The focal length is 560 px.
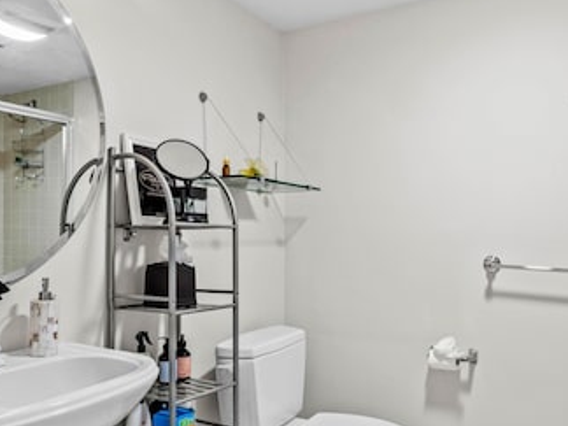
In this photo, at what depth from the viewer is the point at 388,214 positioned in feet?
8.43

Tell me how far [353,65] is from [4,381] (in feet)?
6.60

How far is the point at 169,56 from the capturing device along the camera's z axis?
215 cm

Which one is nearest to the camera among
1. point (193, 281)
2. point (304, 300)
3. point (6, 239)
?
point (6, 239)

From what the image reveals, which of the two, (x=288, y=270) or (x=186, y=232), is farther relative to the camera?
(x=288, y=270)

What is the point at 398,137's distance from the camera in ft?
8.43

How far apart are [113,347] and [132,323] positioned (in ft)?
0.45

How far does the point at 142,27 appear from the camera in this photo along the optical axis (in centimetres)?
204

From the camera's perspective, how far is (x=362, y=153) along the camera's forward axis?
8.69 feet

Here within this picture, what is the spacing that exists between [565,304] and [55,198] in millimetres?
1886

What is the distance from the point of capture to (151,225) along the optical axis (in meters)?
1.89

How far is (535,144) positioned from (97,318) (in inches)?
70.4

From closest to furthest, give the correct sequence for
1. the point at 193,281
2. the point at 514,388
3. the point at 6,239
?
the point at 6,239
the point at 193,281
the point at 514,388

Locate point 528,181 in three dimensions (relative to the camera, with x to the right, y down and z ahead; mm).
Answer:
(975, -122, 2282)

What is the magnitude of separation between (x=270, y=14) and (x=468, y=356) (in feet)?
5.83

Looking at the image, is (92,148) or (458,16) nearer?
(92,148)

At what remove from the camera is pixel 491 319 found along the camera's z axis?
7.57 feet

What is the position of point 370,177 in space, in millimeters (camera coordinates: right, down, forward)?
(398, -158, 2621)

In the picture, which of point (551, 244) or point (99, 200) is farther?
point (551, 244)

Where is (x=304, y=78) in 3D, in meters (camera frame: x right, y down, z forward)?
(0.10, -0.67, 2.83)

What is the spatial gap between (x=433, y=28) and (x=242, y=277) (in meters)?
1.38

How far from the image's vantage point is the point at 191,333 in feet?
7.17

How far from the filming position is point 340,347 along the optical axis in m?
2.64
